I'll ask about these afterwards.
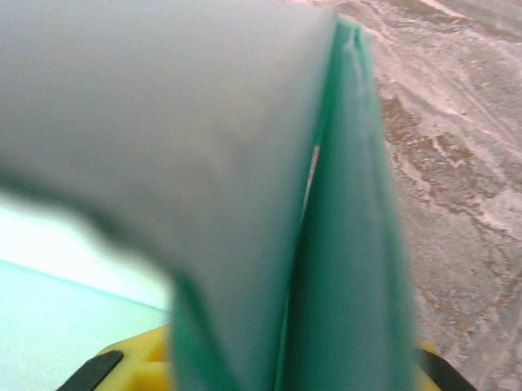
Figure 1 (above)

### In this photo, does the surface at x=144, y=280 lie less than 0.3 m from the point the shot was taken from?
Yes.

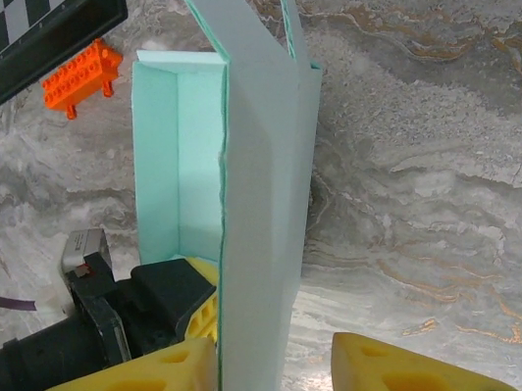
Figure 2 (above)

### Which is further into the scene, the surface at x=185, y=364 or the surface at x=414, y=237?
The surface at x=414, y=237.

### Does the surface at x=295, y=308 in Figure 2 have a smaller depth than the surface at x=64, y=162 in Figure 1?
No.

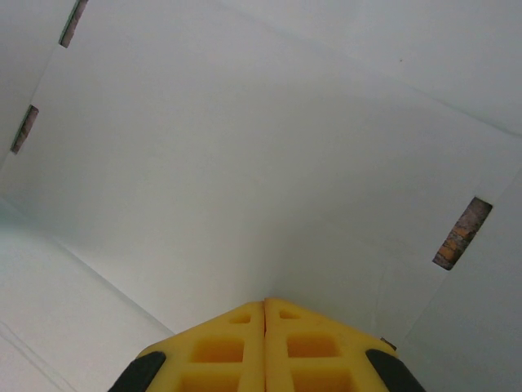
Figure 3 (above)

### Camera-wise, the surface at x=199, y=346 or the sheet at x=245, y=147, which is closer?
The surface at x=199, y=346.

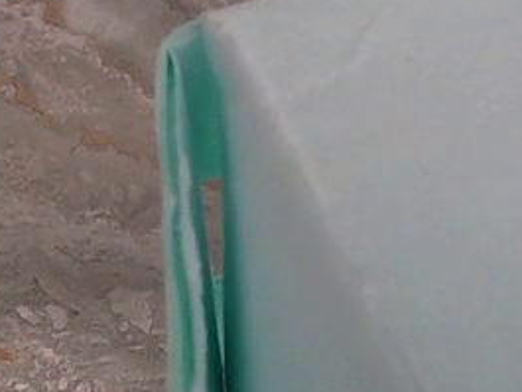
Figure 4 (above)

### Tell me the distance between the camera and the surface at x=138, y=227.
About 0.163 m.

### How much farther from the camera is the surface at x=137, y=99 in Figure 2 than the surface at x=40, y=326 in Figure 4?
0.084 m.

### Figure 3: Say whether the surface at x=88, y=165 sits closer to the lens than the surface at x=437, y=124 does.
No.

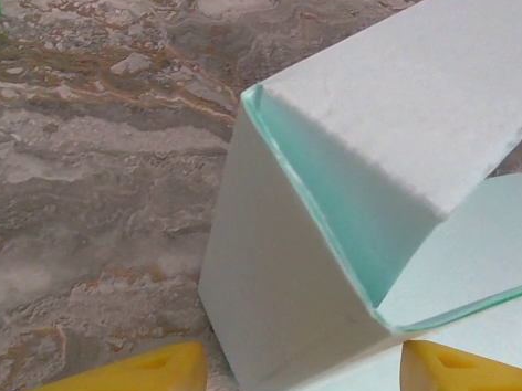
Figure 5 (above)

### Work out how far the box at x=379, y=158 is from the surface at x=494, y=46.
About 0.044 m.

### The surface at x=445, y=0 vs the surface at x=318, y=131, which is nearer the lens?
The surface at x=318, y=131.

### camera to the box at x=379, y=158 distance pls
About 0.063 m.

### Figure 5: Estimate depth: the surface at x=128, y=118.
About 0.173 m.

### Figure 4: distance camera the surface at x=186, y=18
About 0.171 m.

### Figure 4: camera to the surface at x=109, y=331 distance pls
About 0.159 m.

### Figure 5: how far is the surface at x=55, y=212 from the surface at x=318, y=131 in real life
About 0.117 m.

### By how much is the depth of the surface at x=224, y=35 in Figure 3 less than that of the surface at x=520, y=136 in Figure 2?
0.111 m.

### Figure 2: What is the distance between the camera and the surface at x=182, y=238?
About 0.294 m.

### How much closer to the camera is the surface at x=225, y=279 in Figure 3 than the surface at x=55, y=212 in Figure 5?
0.053 m.

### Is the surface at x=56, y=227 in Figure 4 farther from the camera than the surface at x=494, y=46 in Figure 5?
Yes.

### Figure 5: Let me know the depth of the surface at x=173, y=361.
About 0.080 m.

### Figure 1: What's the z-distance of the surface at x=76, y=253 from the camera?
About 0.149 m.

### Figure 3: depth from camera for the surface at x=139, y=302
About 0.107 m.

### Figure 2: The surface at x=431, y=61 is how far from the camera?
About 0.236 m.

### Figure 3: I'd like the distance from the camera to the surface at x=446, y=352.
About 0.084 m.

